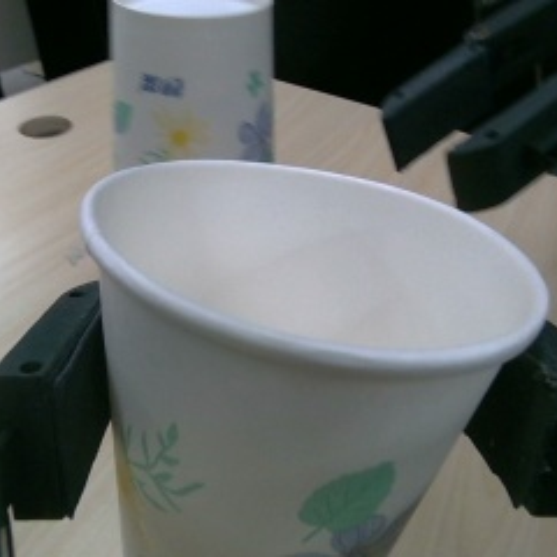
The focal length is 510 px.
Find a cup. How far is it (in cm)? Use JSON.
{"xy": [191, 45], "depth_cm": 15.2}
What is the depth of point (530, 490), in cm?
6.9
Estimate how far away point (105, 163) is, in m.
0.435
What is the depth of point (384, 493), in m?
0.063
